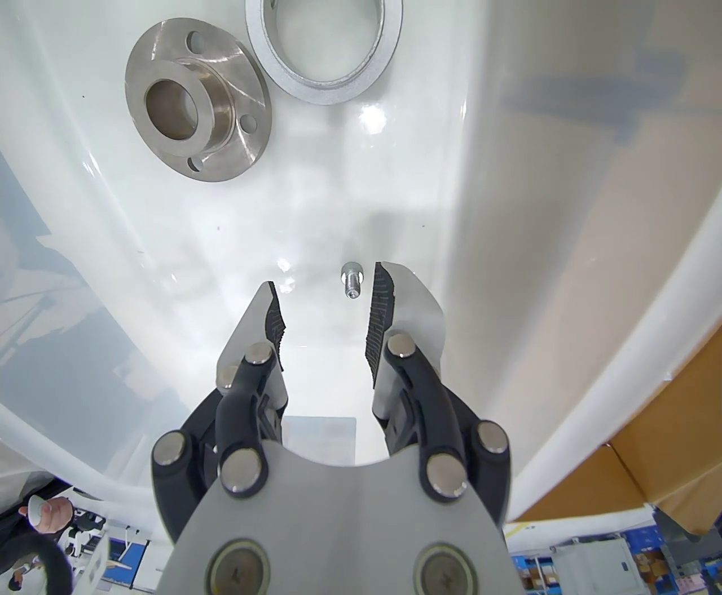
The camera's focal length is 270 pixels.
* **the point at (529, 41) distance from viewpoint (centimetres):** 7
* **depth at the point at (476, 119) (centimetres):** 10
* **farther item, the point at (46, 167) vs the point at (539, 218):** point at (46, 167)
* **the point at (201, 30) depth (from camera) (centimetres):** 9
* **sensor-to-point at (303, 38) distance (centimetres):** 9
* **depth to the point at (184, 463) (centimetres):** 6
